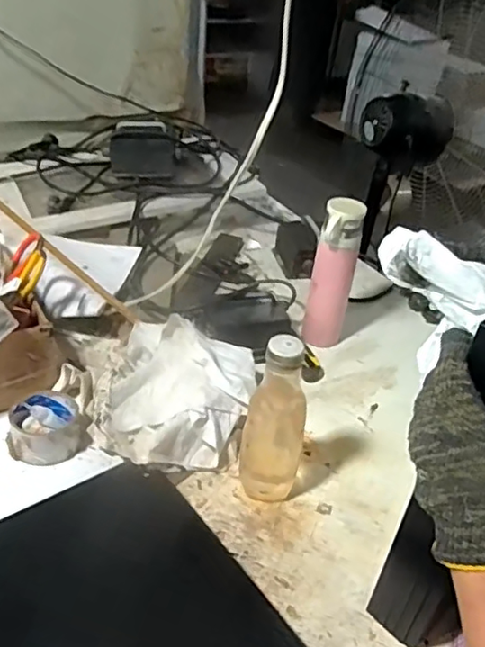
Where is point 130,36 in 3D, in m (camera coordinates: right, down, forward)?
(-0.279, -0.714, 1.571)

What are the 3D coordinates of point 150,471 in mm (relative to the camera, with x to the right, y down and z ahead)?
(-116, 188, 740)

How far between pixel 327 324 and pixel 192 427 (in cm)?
38.1

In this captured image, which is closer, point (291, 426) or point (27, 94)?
point (291, 426)

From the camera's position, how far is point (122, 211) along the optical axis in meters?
1.222

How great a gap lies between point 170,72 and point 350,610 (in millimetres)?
1471

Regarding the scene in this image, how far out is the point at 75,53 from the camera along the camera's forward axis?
5.063 ft

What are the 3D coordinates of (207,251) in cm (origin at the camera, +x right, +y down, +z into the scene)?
(-7.4, -15.1, 129.2)

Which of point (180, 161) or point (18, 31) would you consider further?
point (18, 31)

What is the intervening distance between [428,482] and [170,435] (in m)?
0.397

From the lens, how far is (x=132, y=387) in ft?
2.578

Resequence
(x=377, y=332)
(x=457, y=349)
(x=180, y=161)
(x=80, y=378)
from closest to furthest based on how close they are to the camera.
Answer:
(x=457, y=349) < (x=80, y=378) < (x=377, y=332) < (x=180, y=161)

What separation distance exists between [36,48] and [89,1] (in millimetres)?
168

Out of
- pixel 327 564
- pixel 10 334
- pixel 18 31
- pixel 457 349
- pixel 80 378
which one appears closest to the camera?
pixel 457 349

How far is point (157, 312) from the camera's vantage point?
1.012 meters

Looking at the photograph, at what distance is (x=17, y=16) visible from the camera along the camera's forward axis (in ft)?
4.808

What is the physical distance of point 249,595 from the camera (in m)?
0.629

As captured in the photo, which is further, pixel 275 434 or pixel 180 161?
pixel 180 161

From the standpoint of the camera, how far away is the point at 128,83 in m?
1.621

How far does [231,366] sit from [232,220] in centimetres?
66.3

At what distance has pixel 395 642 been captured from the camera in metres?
0.597

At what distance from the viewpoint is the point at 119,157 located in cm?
130.1

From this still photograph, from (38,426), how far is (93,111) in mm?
1065
